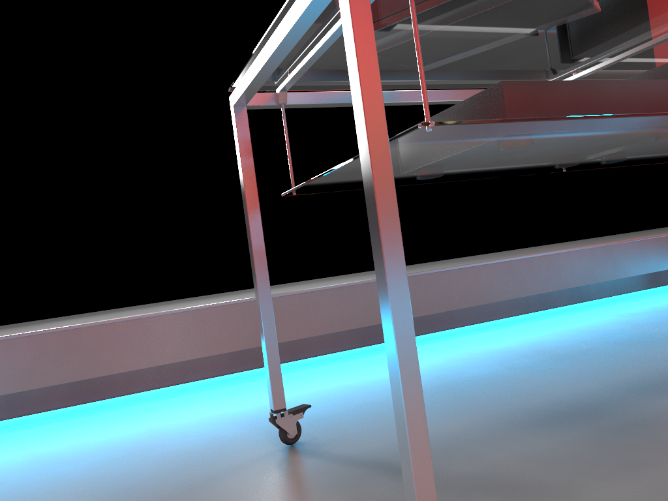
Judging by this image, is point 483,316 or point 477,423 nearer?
point 477,423

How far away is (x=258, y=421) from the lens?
1301mm

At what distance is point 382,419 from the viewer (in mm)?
1189

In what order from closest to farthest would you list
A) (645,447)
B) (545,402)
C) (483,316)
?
(645,447) → (545,402) → (483,316)

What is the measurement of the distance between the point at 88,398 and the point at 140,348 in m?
0.29

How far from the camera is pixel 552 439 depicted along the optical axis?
37.5 inches

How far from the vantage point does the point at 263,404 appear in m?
1.45

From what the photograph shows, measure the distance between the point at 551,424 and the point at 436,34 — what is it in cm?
70

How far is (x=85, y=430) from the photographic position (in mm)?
1430

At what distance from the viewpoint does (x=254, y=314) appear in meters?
1.79

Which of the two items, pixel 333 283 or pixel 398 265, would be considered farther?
pixel 333 283

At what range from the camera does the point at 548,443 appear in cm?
94

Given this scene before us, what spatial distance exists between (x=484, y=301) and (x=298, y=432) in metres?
1.19

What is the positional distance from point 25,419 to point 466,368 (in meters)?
1.26

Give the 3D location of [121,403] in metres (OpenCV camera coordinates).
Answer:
(-0.63, 0.45, 1.70)

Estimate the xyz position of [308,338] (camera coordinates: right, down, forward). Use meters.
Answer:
(-0.09, 0.31, 2.06)

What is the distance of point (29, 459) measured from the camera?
1.24 meters

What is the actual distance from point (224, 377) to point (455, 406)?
923 mm

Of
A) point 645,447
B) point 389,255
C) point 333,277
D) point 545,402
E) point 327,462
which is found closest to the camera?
point 389,255

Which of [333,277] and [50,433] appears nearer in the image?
[50,433]

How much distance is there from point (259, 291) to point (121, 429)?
60 cm

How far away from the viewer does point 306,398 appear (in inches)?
57.3

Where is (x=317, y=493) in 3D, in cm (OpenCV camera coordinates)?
(-2, 36, 86)
